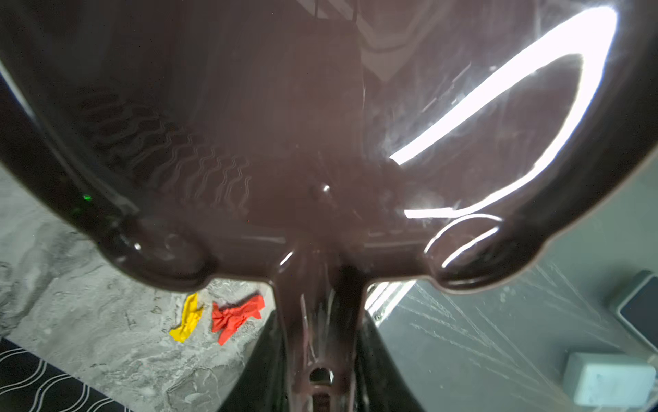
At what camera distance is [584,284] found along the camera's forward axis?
360 millimetres

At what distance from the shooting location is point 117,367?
365 millimetres

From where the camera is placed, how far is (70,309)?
1.133 ft

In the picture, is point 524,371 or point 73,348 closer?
point 73,348

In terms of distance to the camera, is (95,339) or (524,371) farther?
(524,371)

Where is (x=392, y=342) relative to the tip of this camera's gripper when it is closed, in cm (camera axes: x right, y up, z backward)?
(11.0, -16.9, -27.4)

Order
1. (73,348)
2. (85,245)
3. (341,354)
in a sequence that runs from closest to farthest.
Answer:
(341,354) < (85,245) < (73,348)

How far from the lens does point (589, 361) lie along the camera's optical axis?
14.22 inches

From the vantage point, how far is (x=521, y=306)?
36.4cm

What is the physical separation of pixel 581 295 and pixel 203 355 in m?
0.608

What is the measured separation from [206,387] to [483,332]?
460mm

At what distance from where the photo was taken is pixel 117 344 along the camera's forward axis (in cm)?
35.8

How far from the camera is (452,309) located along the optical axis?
36.1cm

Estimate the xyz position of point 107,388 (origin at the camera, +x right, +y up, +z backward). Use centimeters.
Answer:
(-34.8, -29.2, -37.1)

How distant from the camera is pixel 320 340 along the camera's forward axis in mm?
71

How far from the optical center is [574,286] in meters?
0.361

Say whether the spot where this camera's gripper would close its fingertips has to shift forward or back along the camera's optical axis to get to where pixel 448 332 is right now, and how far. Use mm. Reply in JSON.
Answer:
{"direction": "forward", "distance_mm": 274}

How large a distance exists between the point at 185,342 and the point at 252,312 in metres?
0.124

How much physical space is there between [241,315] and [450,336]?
0.331m

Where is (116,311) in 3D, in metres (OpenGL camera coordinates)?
(-0.314, -0.164, -0.348)

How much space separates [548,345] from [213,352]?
0.546m

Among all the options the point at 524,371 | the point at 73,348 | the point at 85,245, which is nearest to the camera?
the point at 85,245

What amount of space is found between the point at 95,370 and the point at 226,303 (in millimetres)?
237

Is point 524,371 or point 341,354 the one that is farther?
point 524,371

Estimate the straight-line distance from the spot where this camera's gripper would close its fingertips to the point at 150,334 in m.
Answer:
0.406

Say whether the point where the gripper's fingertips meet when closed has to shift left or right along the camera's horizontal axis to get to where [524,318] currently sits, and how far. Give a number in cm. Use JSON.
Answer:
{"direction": "right", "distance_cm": 32.2}

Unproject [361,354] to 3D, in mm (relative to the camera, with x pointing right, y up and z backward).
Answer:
(10, -38, -59)
